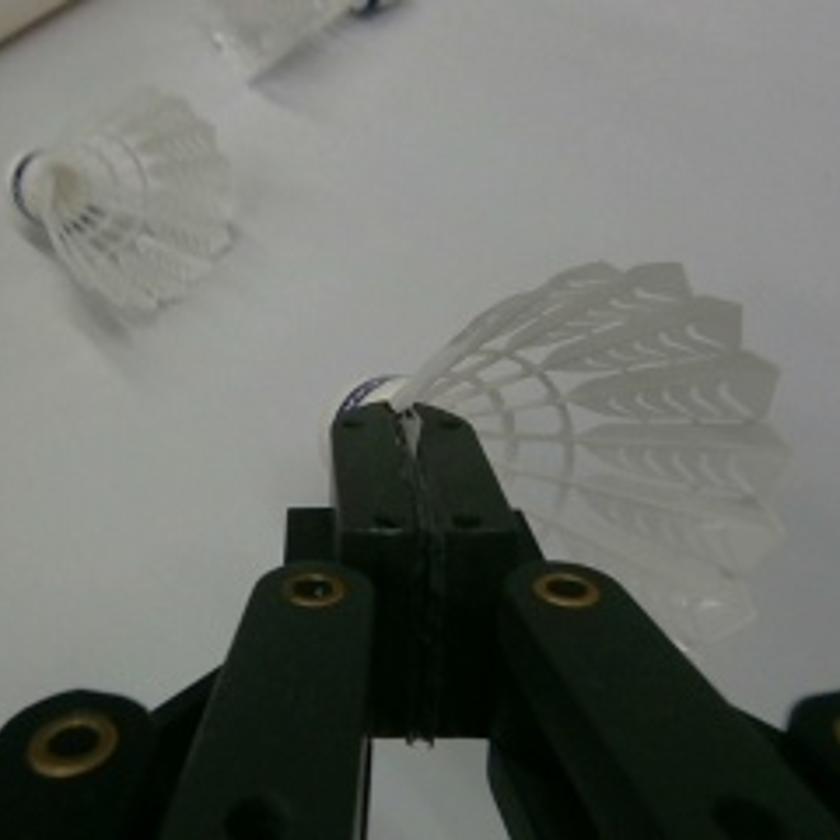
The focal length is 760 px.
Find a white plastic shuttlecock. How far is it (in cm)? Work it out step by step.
Pixel: (124, 187)
Edges: (55, 251), (224, 160)
Apparent span = √((224 - 55)² + (251 - 160)²) = 192 px
Actual span ≈ 6.6 cm
Depth = focal length × actual span / apparent span = 760 × 6.6 / 192 = 26.1 cm
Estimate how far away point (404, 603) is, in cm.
7.9
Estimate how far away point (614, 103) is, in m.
0.26
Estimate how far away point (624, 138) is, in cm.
24.6
